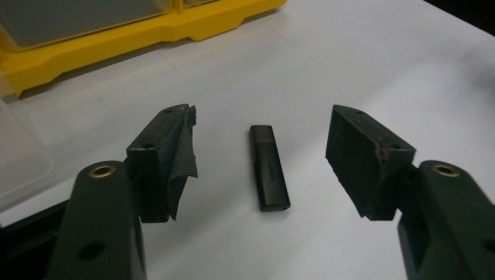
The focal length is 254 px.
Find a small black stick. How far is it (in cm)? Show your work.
Position in the image: (268, 169)
Endpoints: (253, 170), (281, 165)
Apparent size = sqrt((281 - 253)**2 + (170 - 165)**2) = 28 px
Physical size ~ 1.8 cm
Depth = focal length * physical size / apparent size = 254 * 1.8 / 28 = 16.3 cm
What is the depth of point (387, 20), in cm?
33.0
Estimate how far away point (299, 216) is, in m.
0.156
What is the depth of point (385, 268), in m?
0.148
